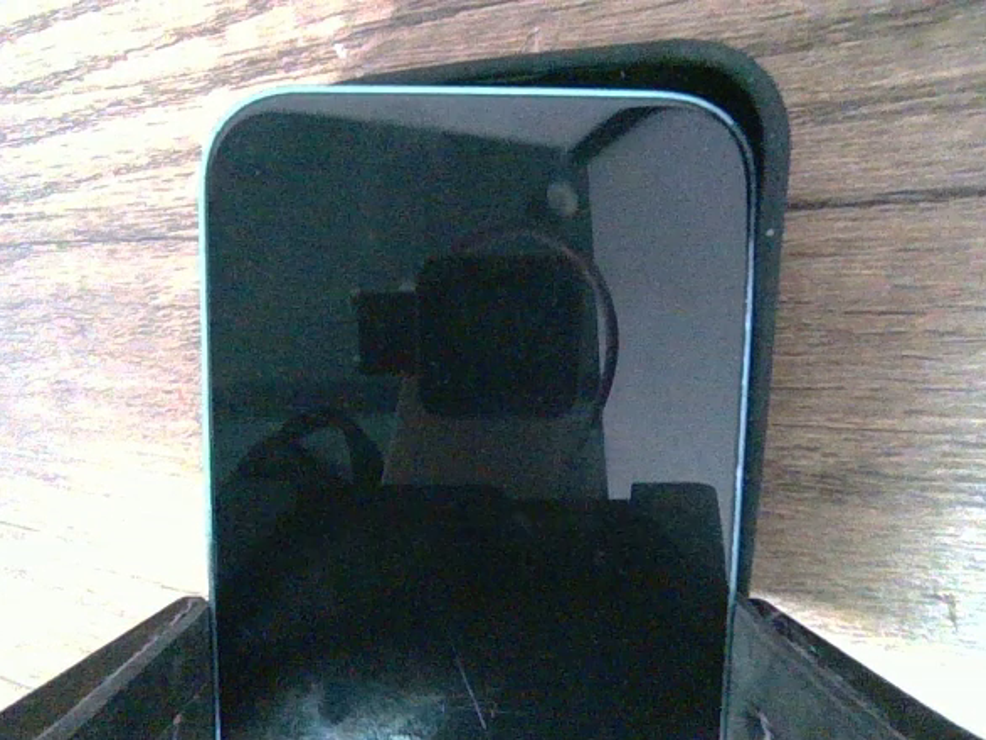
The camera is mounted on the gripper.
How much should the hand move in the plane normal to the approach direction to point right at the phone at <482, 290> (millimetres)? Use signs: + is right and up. [1, 49]
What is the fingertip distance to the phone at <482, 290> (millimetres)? 50
